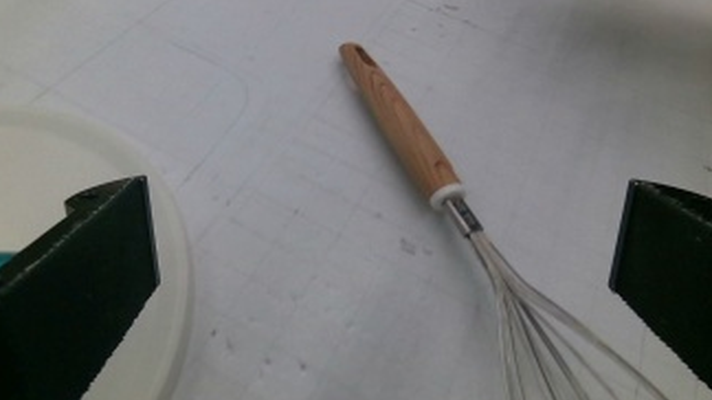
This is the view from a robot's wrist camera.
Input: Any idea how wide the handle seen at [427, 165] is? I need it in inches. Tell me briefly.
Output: From the image, the width of the handle seen at [427, 165] is estimated at 0.8 inches.
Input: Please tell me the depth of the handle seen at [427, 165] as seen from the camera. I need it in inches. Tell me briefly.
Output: The handle seen at [427, 165] lies at roughly 9.1 inches from the camera.
